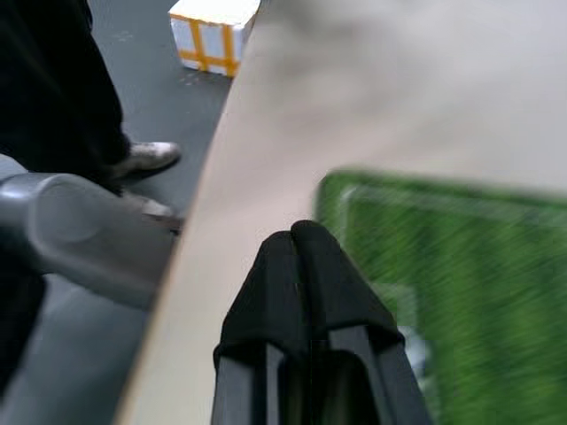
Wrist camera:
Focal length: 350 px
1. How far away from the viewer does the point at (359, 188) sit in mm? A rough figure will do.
176
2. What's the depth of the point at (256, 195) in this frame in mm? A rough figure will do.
176
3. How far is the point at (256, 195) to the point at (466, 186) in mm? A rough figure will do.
106
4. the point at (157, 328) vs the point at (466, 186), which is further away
point at (466, 186)
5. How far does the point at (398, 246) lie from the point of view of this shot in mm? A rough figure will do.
160
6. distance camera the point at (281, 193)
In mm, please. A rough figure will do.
178
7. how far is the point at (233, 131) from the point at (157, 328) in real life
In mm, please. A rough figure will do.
112
